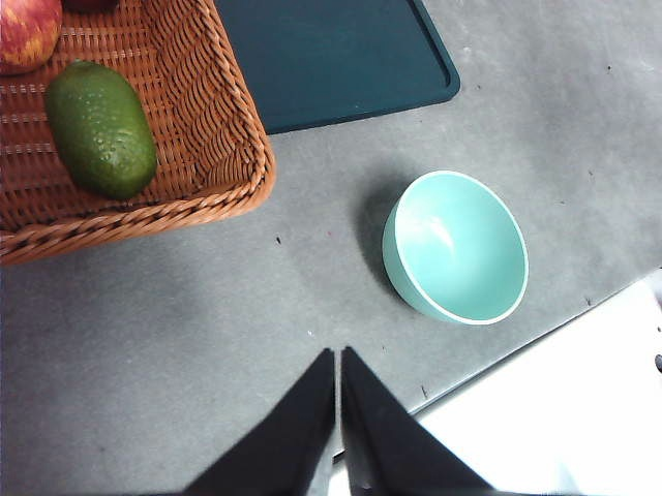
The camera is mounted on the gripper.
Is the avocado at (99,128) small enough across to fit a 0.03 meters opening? No
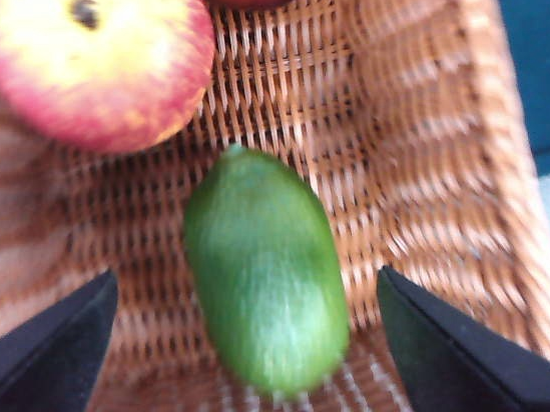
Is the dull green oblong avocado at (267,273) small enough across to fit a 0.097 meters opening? Yes
